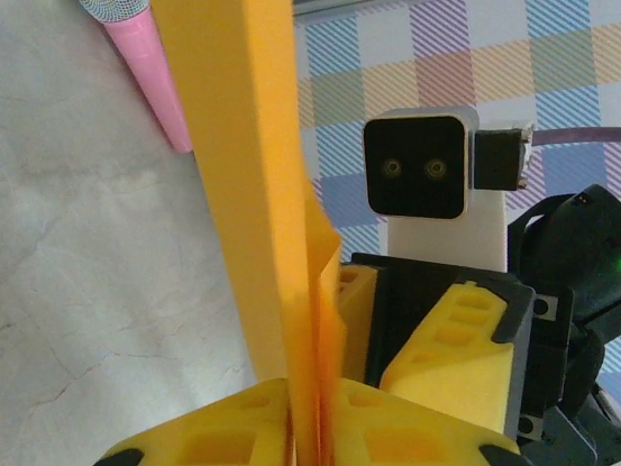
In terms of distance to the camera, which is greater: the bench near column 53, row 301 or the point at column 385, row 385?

The bench near column 53, row 301.

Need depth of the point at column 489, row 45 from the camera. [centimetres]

69.3 cm.

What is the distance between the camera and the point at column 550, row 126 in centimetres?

67.3 cm.

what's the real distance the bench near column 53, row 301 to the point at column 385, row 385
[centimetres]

21.7 cm.

